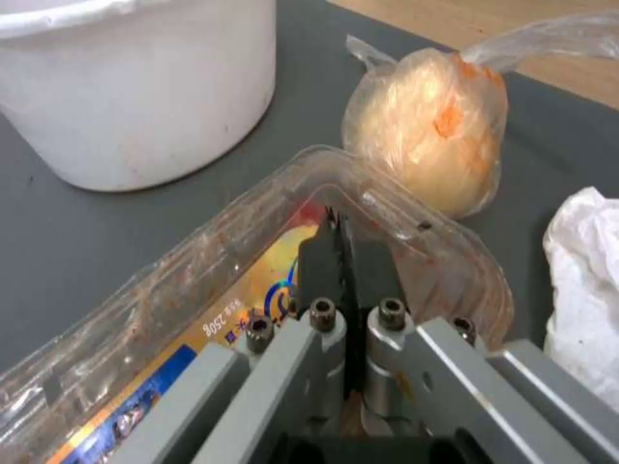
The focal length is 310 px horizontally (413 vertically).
Query: Which of the two, the crumpled white tissue @ (x=583, y=284) or the spot at pixel (x=394, y=394), is further from the camera?
Result: The crumpled white tissue @ (x=583, y=284) is deeper.
Query: From where this photo was taken, how far away is the spot at pixel (x=402, y=400) (inches)?
Result: It's roughly 3.6in from the lens.
Query: In this picture, how far from the camera is the spot at pixel (x=182, y=326) (inches)?
Result: Approximately 6.1in.
Query: How far does the spot at pixel (x=467, y=376) lie from the point of view of this shot (inches)?
Result: The camera is 2.6in from the spot at pixel (x=467, y=376).
Query: How far from the camera would you say the spot at pixel (x=169, y=281) is (inches)?
Result: The camera is 6.6in from the spot at pixel (x=169, y=281).
Query: What's the distance between the spot at pixel (x=478, y=203) and the crumpled white tissue @ (x=583, y=284) (inches)?
Result: Estimated: 2.1in.
Query: So how far away from us is the spot at pixel (x=478, y=203) in this picture (inches)?
Result: Roughly 6.8in.
